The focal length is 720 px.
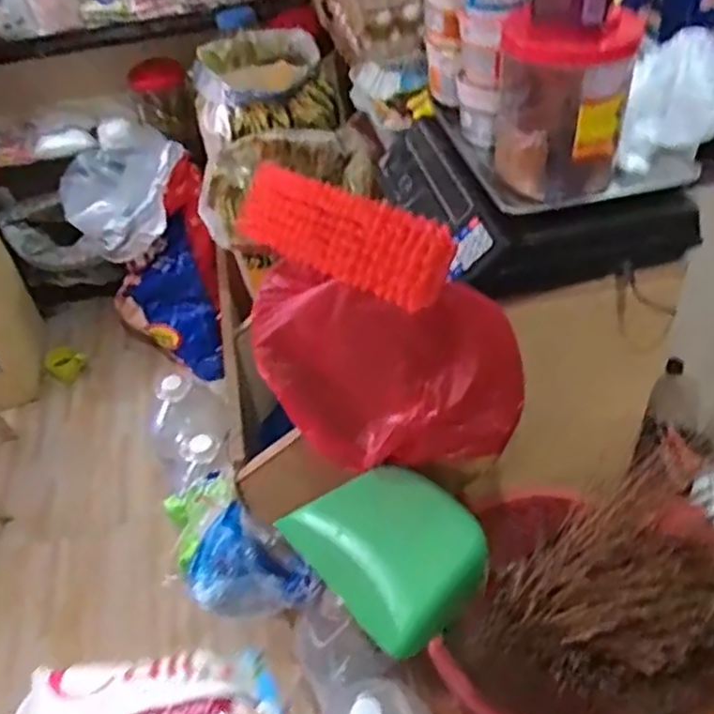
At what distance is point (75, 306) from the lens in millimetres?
2122

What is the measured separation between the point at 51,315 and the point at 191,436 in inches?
39.50

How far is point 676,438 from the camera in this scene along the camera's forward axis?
121.0 centimetres

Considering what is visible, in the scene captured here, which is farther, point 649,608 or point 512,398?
point 512,398

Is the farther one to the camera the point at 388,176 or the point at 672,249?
the point at 388,176

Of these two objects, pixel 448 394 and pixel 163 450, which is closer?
pixel 448 394

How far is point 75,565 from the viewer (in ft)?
5.04

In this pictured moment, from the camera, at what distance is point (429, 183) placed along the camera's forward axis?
941mm

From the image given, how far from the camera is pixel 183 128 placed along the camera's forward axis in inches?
76.42

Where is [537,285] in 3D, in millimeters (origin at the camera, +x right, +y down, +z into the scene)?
(212, -84, 838)

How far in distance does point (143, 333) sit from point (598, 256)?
56.98 inches

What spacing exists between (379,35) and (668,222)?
2.017 ft

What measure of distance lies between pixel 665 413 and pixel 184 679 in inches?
46.24

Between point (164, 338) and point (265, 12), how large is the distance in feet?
2.79

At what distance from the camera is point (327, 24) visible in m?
1.42

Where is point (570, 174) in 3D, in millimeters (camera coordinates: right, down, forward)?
(243, -208, 812)

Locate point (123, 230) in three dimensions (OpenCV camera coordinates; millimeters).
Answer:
(-558, -303, 1730)

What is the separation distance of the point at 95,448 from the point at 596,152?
147.4 cm

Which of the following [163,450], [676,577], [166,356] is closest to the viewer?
[676,577]

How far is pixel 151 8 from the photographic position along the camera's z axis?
1650 millimetres

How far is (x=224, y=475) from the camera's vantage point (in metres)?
1.08

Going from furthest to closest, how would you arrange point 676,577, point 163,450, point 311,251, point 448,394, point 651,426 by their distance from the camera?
point 163,450, point 651,426, point 448,394, point 311,251, point 676,577

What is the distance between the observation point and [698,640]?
56.0cm
